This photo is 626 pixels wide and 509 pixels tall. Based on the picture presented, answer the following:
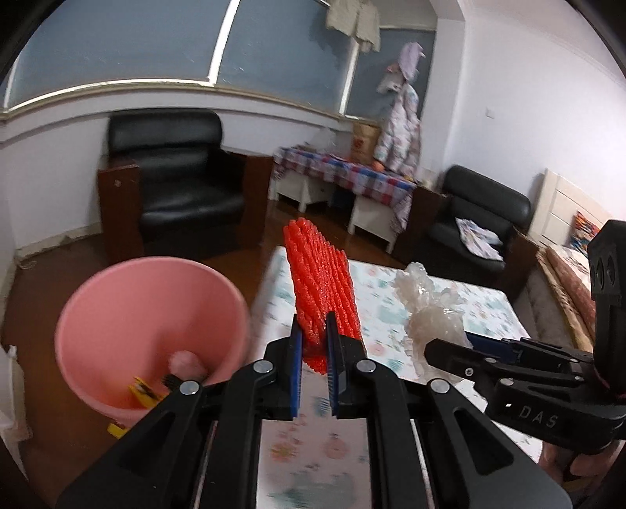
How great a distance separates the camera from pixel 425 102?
5.345 ft

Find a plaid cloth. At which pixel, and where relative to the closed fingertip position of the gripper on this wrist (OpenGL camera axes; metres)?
(344, 176), offset (0.229, 0.642, -1.589)

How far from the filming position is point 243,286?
1.085 meters

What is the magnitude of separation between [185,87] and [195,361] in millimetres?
1643

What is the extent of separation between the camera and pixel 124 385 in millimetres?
233

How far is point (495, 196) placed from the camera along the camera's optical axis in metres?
1.434

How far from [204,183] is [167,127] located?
459mm

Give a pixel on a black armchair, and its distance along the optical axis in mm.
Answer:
(176, 184), 1126 mm

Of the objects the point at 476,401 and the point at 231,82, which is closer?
the point at 476,401

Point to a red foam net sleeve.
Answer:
[319, 282]

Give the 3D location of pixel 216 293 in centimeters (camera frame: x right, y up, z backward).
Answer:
(-11.8, -4.3, -27.5)

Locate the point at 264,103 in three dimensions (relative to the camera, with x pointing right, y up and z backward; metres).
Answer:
(-0.403, 1.255, -1.633)

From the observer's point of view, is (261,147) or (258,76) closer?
(258,76)

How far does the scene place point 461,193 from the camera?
1.604 metres

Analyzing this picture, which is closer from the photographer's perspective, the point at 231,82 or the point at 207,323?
the point at 207,323

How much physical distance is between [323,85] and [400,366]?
254.1 centimetres

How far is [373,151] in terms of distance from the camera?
1810 millimetres

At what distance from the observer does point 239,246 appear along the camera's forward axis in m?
1.310

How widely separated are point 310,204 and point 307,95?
1099mm

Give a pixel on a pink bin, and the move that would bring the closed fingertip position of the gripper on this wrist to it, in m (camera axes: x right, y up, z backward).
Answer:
(117,313), offset (-0.265, -0.040, -0.109)

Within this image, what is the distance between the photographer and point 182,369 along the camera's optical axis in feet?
1.016
